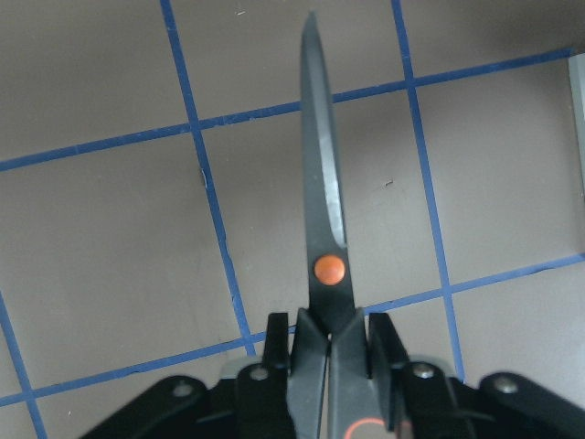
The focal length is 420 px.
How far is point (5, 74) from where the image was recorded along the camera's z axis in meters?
0.422

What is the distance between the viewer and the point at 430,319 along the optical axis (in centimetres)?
49.3

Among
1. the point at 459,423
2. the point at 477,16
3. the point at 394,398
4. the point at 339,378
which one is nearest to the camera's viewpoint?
the point at 459,423

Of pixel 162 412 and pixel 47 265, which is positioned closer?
pixel 162 412

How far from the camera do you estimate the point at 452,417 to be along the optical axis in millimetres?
90

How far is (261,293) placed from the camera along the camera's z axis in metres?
0.467

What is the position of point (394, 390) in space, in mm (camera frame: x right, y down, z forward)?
(28, 49, 120)

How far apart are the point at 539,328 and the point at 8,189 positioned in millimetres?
614

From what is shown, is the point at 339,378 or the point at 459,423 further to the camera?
the point at 339,378

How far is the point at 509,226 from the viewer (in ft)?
1.632

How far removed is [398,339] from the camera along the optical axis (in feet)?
0.453

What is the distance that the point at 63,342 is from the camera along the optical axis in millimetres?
443

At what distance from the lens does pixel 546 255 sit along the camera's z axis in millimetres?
505

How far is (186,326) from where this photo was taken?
1.503 ft

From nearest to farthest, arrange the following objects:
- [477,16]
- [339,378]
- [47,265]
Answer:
[339,378] < [47,265] < [477,16]

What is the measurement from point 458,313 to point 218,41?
16.01 inches

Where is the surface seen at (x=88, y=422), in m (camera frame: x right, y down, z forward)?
(-0.223, 0.218, 0.451)

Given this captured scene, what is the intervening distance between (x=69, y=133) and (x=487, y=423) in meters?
0.453

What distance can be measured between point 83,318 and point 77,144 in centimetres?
18.1

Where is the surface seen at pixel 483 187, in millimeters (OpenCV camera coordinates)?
(216, -35, 491)

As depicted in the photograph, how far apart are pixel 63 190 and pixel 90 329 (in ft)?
0.486

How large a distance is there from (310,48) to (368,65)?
347mm

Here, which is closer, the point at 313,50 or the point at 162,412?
the point at 162,412
